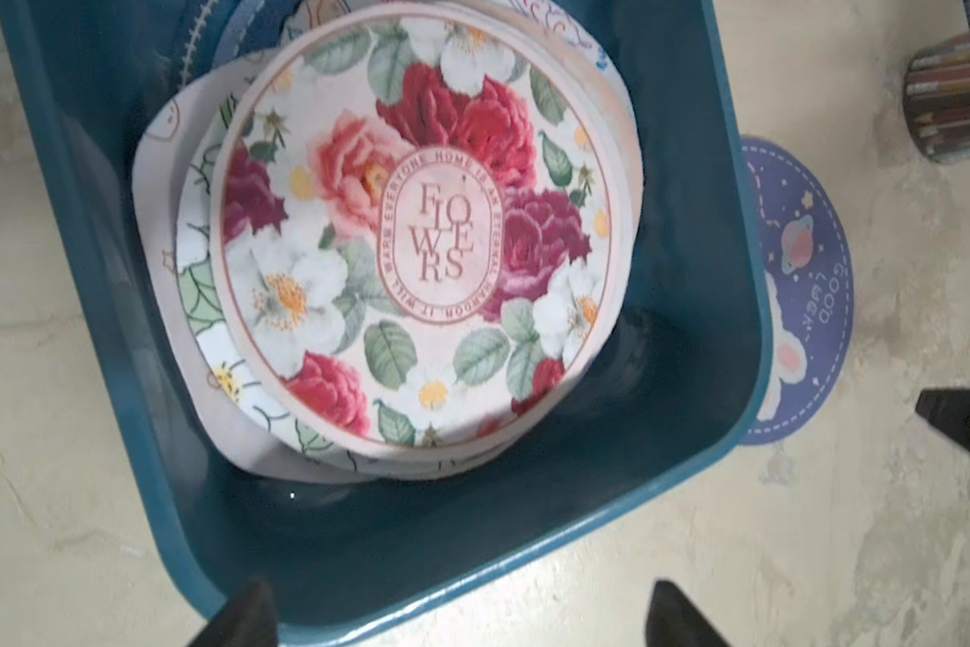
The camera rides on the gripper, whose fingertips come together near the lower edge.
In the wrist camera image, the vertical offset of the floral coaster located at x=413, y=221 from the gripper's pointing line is 2.3 centimetres up.
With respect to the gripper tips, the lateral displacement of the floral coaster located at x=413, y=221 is 3.0 centimetres left.
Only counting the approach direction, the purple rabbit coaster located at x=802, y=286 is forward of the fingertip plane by 23.8 centimetres.
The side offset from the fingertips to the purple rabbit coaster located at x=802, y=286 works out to 19.7 centimetres right.
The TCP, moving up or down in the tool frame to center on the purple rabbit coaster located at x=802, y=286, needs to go 4.5 centimetres down.
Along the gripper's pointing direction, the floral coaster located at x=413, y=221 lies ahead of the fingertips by 14.7 centimetres.
